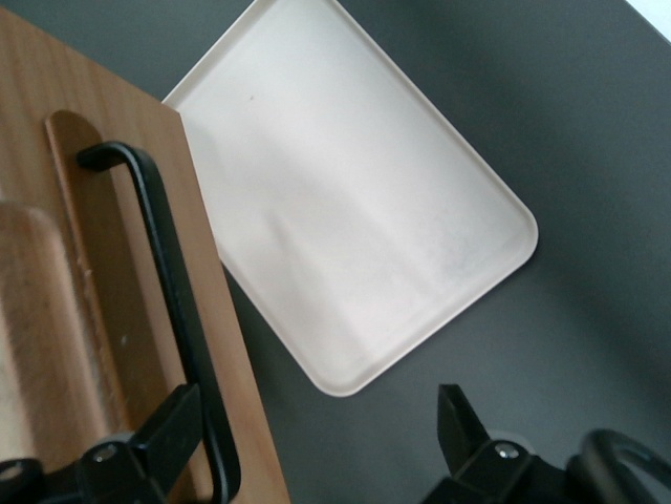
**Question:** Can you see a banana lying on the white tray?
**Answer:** No

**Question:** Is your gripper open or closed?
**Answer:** Open

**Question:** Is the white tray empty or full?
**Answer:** Empty

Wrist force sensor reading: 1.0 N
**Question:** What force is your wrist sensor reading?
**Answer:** 1.0 N

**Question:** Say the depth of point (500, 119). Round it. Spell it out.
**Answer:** thirty-seven centimetres

